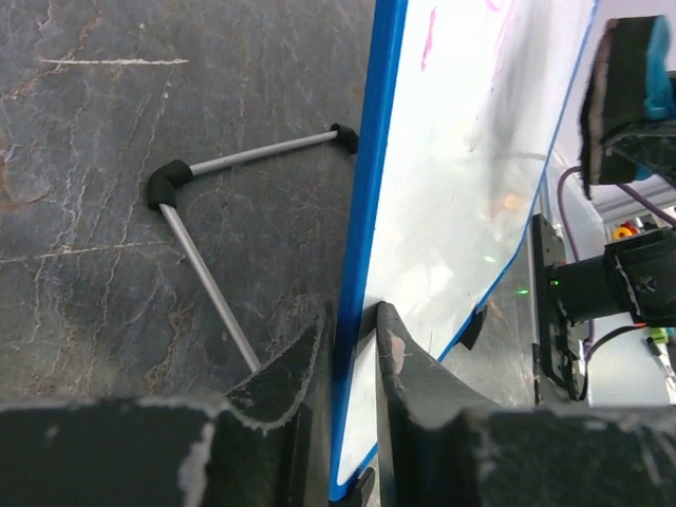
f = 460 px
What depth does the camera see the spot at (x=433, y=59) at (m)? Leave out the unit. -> 0.119
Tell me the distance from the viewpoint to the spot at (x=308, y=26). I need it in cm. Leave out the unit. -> 31.5
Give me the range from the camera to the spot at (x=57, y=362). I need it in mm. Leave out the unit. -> 153
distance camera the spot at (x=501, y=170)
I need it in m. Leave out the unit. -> 0.226
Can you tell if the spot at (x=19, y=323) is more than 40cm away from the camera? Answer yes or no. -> No
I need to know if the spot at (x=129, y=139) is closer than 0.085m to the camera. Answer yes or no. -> No
